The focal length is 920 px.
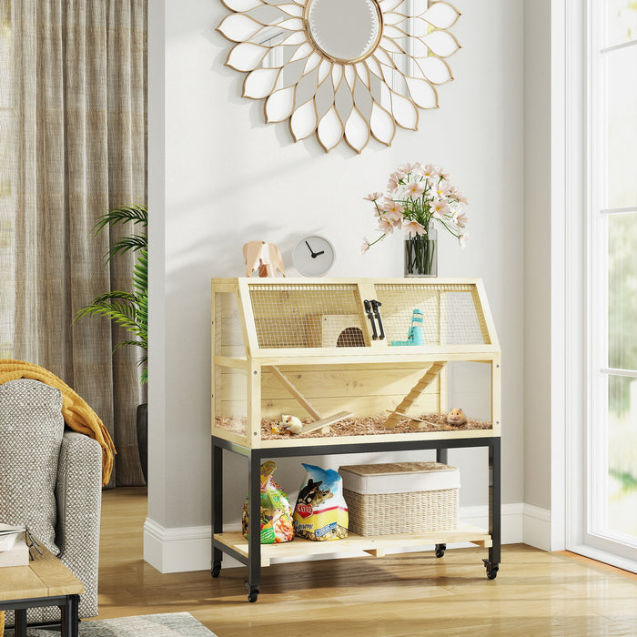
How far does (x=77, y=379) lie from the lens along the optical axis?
5.31 metres

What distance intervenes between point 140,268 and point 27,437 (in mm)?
2315

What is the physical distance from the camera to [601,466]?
383 cm

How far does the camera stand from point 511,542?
4.02 m

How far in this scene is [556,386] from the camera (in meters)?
3.89

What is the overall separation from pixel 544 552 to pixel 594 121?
1813 mm

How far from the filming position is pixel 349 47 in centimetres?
376

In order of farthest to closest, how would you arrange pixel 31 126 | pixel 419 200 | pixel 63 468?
pixel 31 126
pixel 419 200
pixel 63 468

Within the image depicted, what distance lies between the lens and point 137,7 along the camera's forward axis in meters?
5.40

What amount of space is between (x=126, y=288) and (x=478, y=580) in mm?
2891

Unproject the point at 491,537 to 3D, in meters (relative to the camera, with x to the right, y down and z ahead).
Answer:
(0.66, 0.83, 3.52)

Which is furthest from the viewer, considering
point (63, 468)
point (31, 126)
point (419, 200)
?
point (31, 126)

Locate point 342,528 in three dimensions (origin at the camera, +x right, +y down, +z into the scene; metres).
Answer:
(0.09, 0.77, 3.38)

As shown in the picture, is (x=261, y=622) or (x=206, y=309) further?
(x=206, y=309)

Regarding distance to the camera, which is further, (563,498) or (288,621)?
(563,498)

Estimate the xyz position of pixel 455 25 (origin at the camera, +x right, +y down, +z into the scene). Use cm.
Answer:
(59, -125, 395)

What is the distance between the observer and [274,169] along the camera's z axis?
12.1 ft

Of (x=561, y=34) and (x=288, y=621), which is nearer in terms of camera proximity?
(x=288, y=621)

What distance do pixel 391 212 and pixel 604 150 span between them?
1.01m

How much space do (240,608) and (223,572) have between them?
46 centimetres

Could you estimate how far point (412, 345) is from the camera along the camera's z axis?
3486mm

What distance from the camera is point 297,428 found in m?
3.26

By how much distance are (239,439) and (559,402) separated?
145 cm
